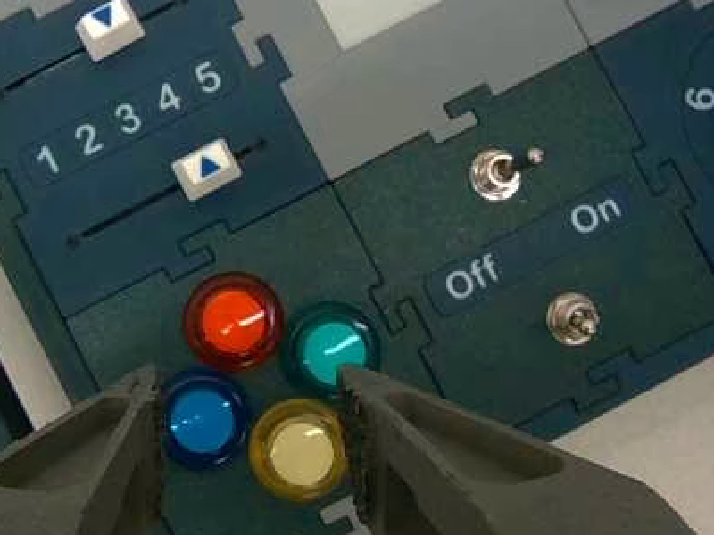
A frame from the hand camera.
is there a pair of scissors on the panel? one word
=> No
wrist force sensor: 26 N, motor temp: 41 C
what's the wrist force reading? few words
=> 26 N
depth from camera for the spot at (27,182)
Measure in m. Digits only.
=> 0.242
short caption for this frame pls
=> Gripper over a control panel
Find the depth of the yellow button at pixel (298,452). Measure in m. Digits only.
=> 0.248
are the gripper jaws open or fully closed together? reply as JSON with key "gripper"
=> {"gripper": "open"}
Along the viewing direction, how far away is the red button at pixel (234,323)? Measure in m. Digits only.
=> 0.245
